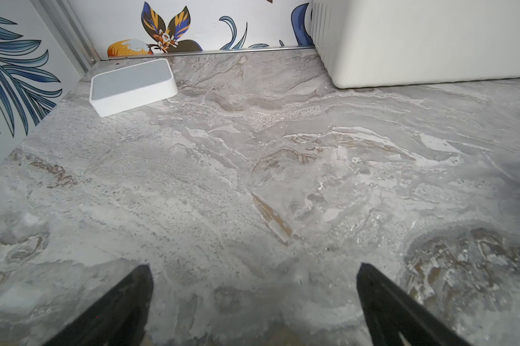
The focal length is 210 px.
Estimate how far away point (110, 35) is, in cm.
40.8
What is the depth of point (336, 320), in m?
0.130
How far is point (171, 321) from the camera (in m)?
0.133
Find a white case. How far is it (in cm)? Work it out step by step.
Pixel: (125, 88)
Edge pixels: (89, 99), (172, 74)
Span in pixels = √((172 - 89)² + (99 - 74)²) = 87 px
Physical span ≈ 10.5 cm
Depth = focal length × physical span / span in pixels = 210 × 10.5 / 87 = 25.3 cm
